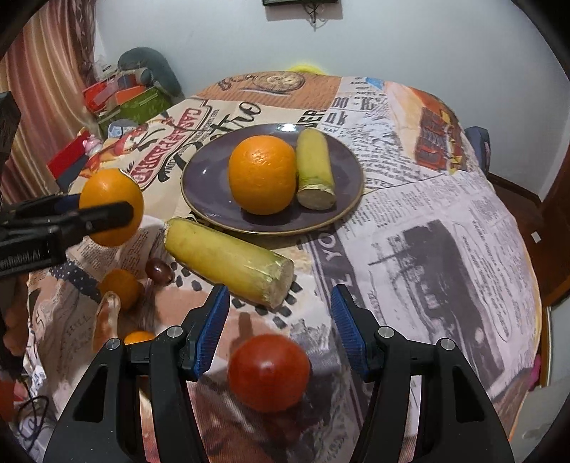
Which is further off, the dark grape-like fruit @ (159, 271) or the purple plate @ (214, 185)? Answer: purple plate
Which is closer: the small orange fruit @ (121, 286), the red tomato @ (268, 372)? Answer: red tomato
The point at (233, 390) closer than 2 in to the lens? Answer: No
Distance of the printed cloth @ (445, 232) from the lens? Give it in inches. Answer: 6.7
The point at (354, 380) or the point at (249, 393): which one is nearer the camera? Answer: point at (249, 393)
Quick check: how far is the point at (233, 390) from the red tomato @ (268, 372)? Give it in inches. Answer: 1.1
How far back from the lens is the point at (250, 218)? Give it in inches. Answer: 7.5
